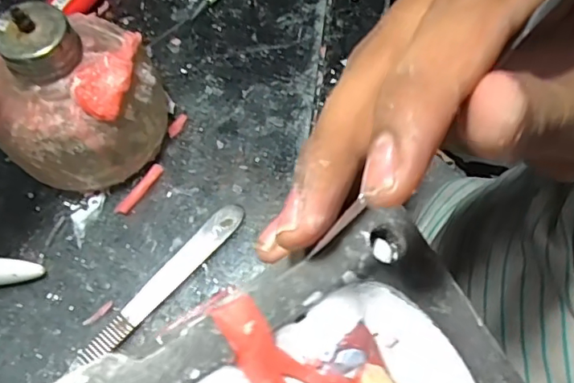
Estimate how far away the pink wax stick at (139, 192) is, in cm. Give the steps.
Opposite edges: (161, 165), (118, 214)
Actual size ≈ 3.1 cm
Size in the image = √((161 − 118)² + (214 − 165)²) = 65 px
Focal length ≈ 520 px
Distance = focal length × actual size / size in the image = 520 × 3.1 / 65 = 24.8 cm
